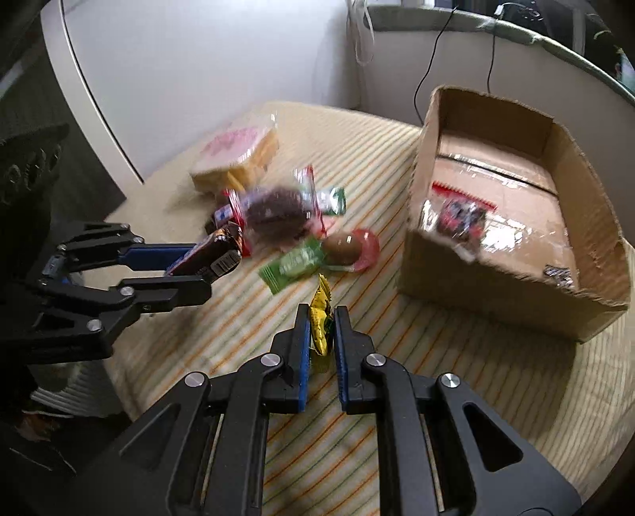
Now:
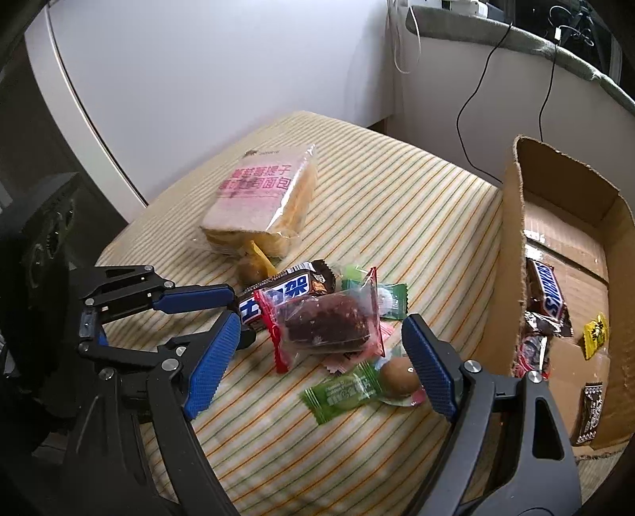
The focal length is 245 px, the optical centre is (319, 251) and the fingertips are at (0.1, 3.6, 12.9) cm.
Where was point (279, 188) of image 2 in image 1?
[249, 140]
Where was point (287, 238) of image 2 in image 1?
[256, 173]
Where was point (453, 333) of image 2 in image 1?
[386, 221]
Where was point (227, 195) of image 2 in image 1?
[210, 151]
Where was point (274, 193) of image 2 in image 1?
[244, 143]
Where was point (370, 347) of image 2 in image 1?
[315, 231]
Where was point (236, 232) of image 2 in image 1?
[216, 171]
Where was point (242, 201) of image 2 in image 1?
[221, 152]
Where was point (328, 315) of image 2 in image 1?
[276, 196]
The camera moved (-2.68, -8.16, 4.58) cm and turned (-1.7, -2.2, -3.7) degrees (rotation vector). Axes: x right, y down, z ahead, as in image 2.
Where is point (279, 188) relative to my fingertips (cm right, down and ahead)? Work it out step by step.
In image 1: (249, 140)
Lens distortion: too large to triangulate
Estimated depth ~ 19.0 cm
Right of the camera ~ -3.2 cm
Down from the camera ~ -5.0 cm
From the fingertips = (right, down, depth) - fingertips = (-3.2, -5.0, 19.0) - (0.1, 3.6, 12.9) = (-3.3, -8.6, 6.1) cm
Would closing now pinch that exact spot? no
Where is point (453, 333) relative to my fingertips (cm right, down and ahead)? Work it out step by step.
In image 1: (386, 221)
Lens distortion: too large to triangulate
Estimated depth ~ 14.0 cm
Right of the camera ~ 9.0 cm
Down from the camera ~ 5.6 cm
From the fingertips = (right, down, depth) - fingertips = (9.0, 5.6, 14.0) - (0.1, 3.6, 12.9) = (8.9, 2.0, 1.1) cm
Would closing now pinch that exact spot? no
